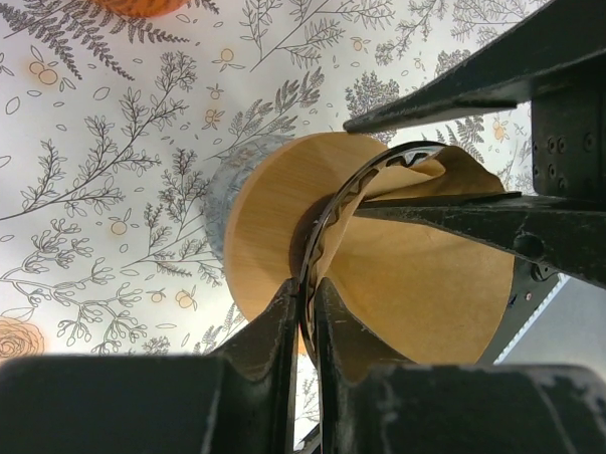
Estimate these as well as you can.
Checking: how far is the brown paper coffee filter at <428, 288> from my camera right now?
20.5 cm
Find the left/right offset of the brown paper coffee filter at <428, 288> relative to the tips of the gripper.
6.3 cm to the right
